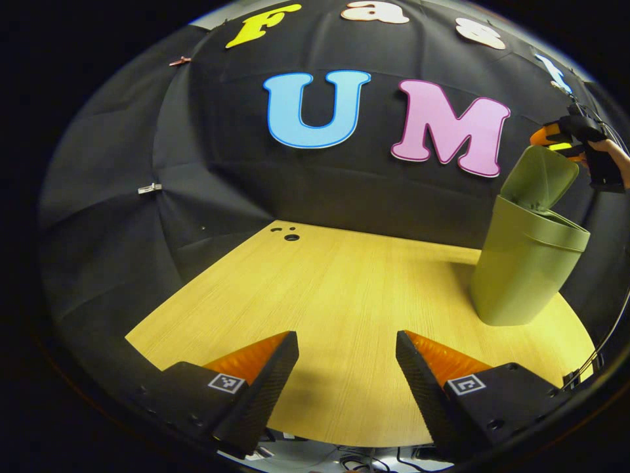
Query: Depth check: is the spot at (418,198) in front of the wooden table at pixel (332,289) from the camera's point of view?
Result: Nope
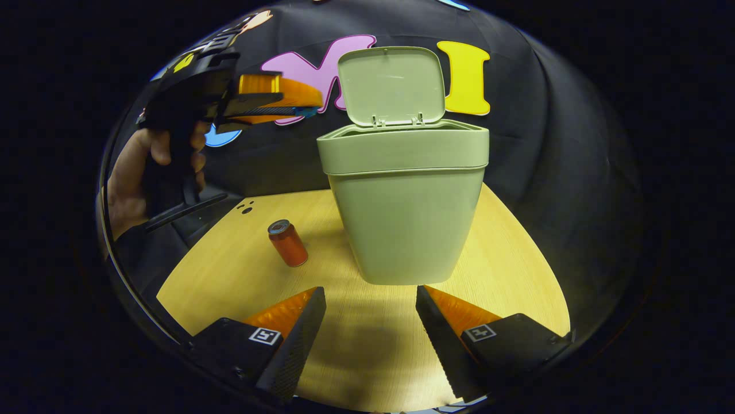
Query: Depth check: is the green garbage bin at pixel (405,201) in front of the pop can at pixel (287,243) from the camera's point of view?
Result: Yep
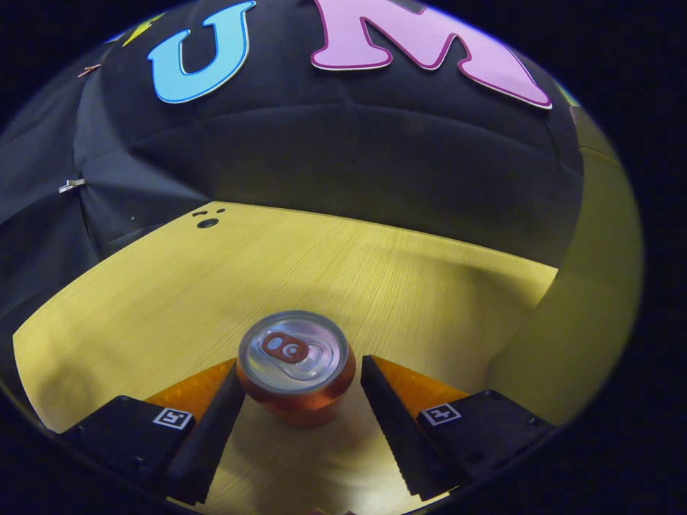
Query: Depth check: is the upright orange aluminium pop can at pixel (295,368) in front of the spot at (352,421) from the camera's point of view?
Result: Yep
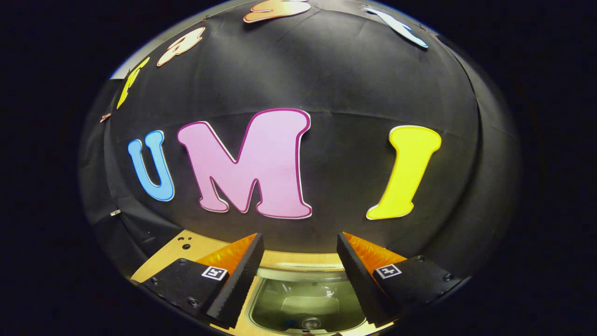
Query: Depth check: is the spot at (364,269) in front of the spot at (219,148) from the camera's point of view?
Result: Yep
